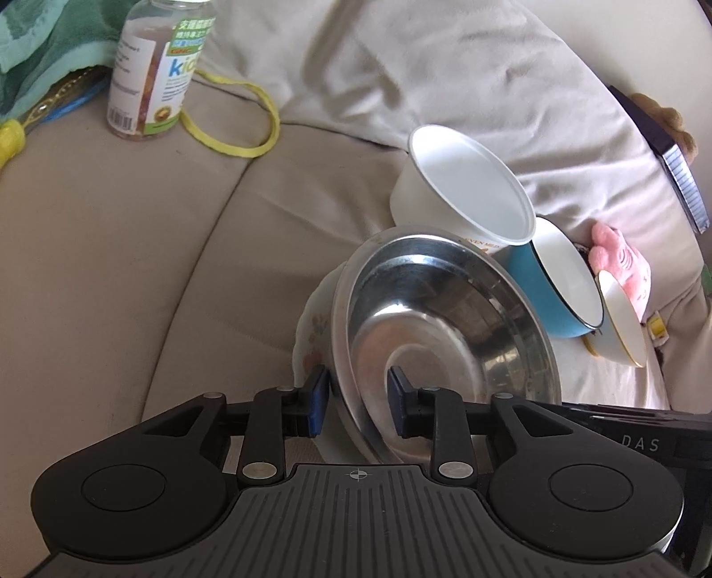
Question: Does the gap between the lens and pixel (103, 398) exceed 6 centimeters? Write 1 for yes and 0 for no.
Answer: 1

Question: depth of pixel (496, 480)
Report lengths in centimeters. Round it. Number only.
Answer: 5

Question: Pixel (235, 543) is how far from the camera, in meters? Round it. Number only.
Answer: 0.04

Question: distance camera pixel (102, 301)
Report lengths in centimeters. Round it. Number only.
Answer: 17

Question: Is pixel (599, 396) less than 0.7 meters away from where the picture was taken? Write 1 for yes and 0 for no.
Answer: 1

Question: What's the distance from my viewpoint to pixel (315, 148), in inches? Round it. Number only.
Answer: 14

